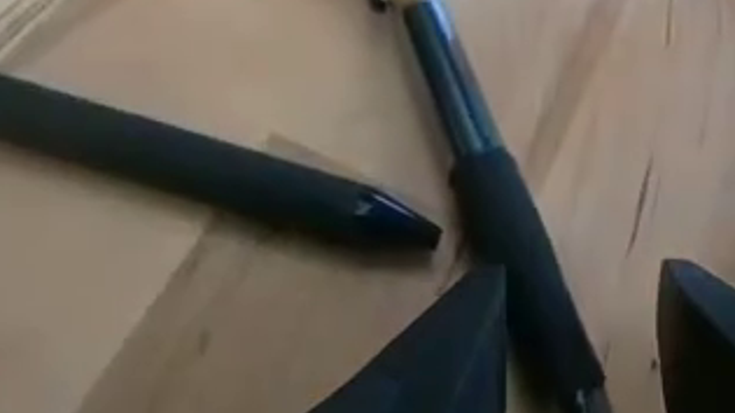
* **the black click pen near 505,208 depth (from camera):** 0.117 meters
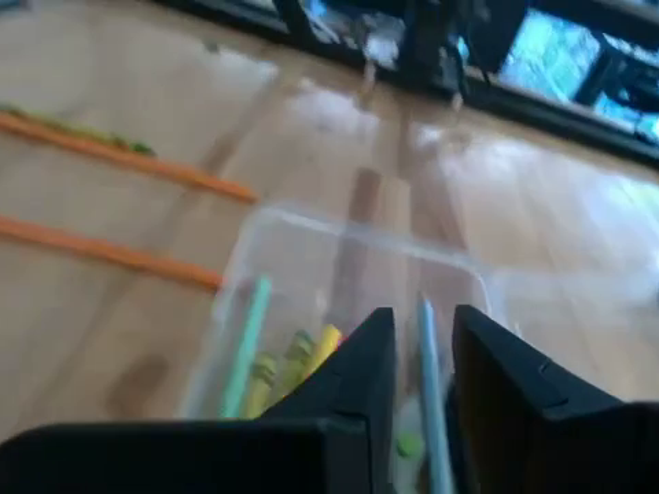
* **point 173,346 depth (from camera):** 0.197 meters
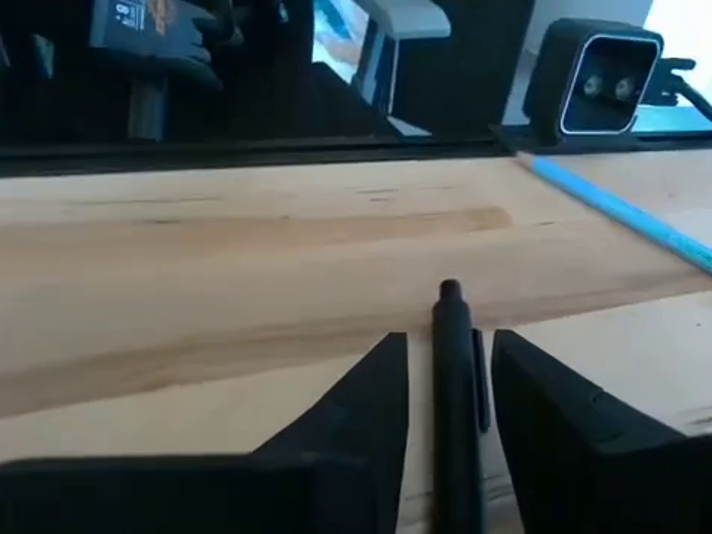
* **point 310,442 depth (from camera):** 0.062 meters
